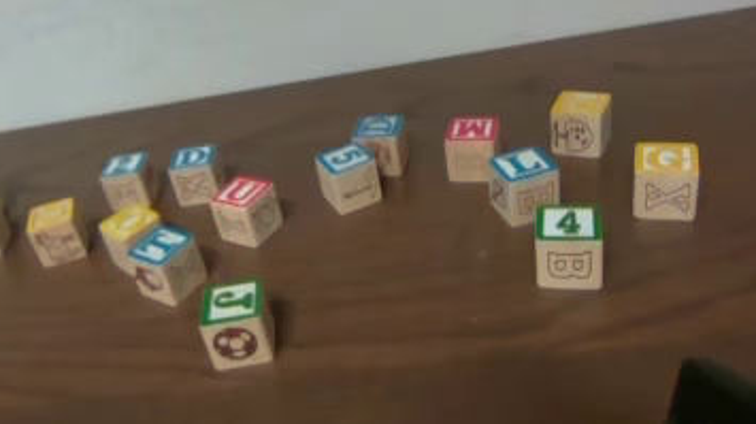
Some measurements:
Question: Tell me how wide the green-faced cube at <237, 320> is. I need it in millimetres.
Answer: 34

